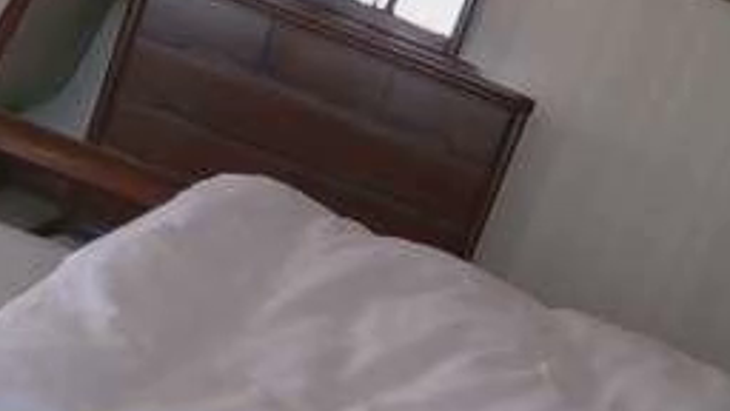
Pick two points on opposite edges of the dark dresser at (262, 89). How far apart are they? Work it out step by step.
Physical size ≈ 113.7 cm
Endpoints: (116, 50), (509, 157)
Size in the image = √((509 - 116)² + (157 - 50)²) = 407 px
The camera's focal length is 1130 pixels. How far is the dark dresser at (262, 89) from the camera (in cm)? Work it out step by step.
Distance = focal length × physical size / size in the image = 1130 × 113.7 / 407 = 315.7 cm
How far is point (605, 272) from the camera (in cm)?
374.0
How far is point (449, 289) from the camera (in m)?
1.435
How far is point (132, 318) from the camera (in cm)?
87.2
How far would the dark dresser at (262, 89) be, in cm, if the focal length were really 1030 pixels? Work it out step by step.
Distance = focal length × physical size / size in the image = 1030 × 113.7 / 407 = 287.7 cm
